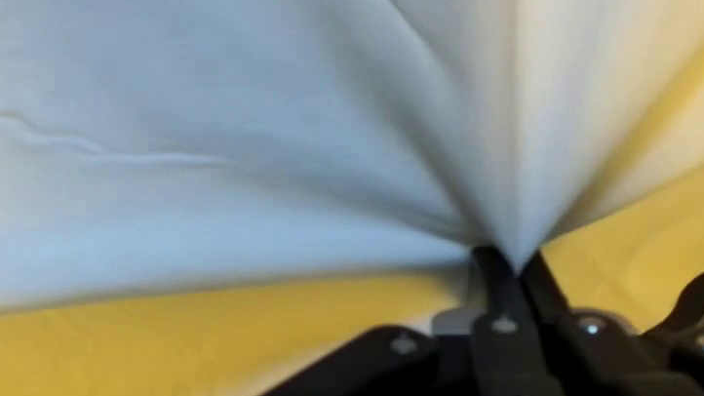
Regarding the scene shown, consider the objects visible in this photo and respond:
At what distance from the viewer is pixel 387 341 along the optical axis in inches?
4.68

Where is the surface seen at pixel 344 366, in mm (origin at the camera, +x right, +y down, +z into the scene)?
(-1, 27, 113)

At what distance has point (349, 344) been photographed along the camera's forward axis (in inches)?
4.77

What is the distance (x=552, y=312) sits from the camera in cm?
13.5

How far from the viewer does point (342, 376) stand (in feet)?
0.36

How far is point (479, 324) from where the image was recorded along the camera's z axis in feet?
0.42

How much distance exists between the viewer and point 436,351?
120 millimetres

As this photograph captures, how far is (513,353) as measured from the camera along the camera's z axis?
0.386 feet

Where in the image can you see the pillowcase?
(132, 106)

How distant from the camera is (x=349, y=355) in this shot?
0.12 meters
